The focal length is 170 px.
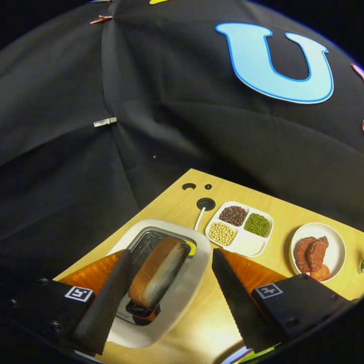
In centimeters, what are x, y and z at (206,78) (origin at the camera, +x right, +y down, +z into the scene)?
(7.6, -35.3, 39.8)

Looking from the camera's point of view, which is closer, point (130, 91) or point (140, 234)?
point (140, 234)

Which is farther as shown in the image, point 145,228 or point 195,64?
point 195,64

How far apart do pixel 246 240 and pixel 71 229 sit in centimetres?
66.5

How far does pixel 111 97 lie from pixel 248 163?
584mm

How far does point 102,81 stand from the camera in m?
0.47

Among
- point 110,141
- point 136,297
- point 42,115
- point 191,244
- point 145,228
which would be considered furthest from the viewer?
point 110,141

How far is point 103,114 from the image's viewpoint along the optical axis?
55.1cm

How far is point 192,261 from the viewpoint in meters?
0.16

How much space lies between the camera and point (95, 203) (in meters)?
0.65

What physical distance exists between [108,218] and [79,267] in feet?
1.59

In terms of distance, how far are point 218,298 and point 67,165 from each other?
63.9 centimetres

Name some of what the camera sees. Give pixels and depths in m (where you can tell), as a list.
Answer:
- pale wooden table (280, 212): 0.413 m
- white toaster (194, 273): 0.152 m
- round white plate (333, 253)
- white divided dish (247, 245): 0.323 m

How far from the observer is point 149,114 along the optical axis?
0.60 m

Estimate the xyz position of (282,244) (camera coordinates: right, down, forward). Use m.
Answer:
(0.248, 0.170, 0.327)

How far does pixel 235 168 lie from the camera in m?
0.55

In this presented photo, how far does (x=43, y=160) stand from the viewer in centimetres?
40.1

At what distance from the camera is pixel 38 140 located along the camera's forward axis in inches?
14.19
